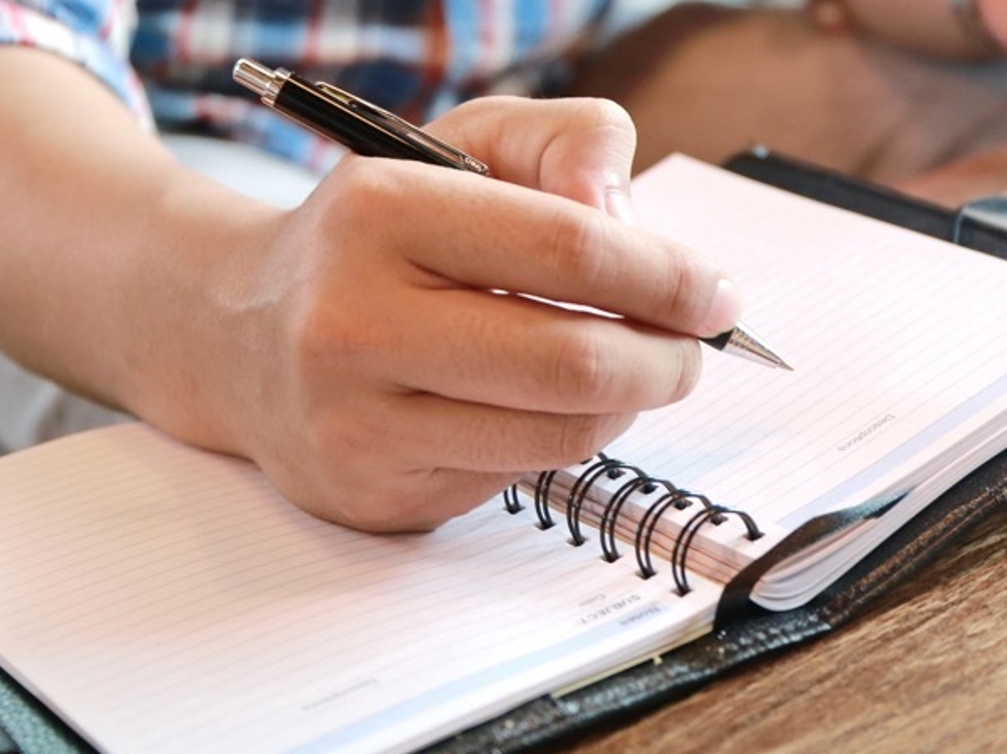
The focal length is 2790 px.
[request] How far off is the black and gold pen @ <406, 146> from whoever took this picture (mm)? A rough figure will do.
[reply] 568 mm
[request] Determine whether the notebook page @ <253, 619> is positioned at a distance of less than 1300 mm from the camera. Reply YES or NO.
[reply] YES
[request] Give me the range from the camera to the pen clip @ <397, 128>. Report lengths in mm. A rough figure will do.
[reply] 568 mm
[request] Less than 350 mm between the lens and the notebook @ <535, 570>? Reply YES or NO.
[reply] NO
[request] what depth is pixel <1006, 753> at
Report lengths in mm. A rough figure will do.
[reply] 502 mm
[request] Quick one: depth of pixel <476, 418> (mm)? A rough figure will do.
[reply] 535 mm
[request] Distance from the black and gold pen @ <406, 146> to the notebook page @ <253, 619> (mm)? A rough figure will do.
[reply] 102 mm
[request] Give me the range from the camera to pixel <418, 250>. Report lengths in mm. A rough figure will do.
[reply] 528 mm
